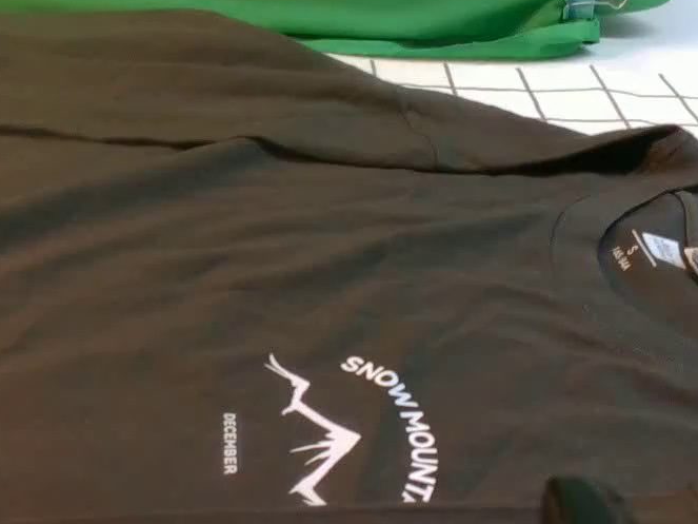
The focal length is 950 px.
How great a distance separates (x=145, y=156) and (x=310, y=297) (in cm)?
13.0

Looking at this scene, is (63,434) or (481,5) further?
(481,5)

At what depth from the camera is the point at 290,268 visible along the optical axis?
412mm

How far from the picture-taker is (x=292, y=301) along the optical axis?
0.397 meters

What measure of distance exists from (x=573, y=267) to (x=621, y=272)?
0.072 ft

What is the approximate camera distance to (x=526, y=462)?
1.087ft

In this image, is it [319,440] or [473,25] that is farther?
[473,25]

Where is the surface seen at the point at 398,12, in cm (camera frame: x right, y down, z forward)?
(3.3, -16.5, 63.9)

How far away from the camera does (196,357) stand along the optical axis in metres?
0.363

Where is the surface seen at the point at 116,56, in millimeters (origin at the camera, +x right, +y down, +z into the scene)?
(-132, -117, 549)

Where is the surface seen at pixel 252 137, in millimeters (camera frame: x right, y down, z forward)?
(-50, -64, 495)

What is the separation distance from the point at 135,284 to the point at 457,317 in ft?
0.442

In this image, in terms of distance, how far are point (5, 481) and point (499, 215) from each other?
0.850ft

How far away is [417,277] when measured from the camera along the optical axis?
16.48 inches

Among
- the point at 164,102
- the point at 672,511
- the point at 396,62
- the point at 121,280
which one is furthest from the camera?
the point at 396,62

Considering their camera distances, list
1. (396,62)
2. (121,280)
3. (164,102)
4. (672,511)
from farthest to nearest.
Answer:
(396,62) → (164,102) → (121,280) → (672,511)

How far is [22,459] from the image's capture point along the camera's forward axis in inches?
12.38

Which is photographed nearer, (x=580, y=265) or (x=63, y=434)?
(x=63, y=434)

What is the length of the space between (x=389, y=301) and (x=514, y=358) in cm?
6.0

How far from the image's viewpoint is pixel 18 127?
484mm

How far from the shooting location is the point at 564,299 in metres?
0.412

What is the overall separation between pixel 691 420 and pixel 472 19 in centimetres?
36.6

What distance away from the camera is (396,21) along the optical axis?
2.097ft
